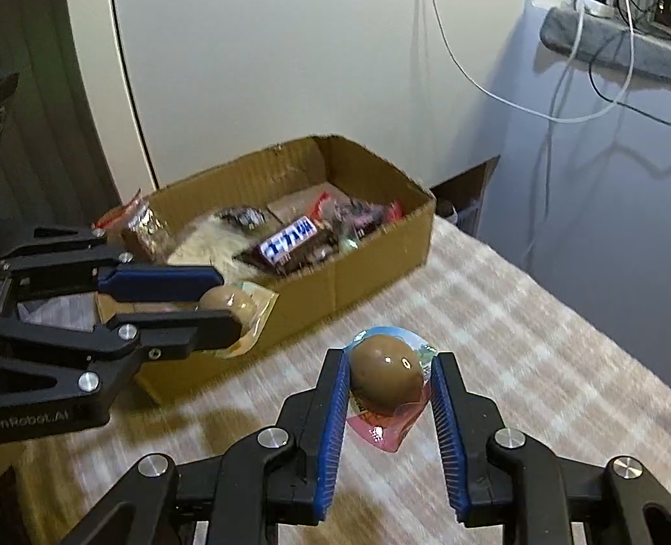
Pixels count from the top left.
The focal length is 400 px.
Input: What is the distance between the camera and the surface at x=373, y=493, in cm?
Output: The surface at x=373, y=493 sits about 20.3 cm away.
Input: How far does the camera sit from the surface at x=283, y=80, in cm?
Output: It's about 38.7 cm away.
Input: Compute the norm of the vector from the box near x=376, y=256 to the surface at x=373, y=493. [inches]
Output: I get 6.3 in.
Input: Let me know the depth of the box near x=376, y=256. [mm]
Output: Close to 282 mm.
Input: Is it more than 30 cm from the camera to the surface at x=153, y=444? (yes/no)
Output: no
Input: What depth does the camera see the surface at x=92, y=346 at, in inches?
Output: 4.6 in from the camera.
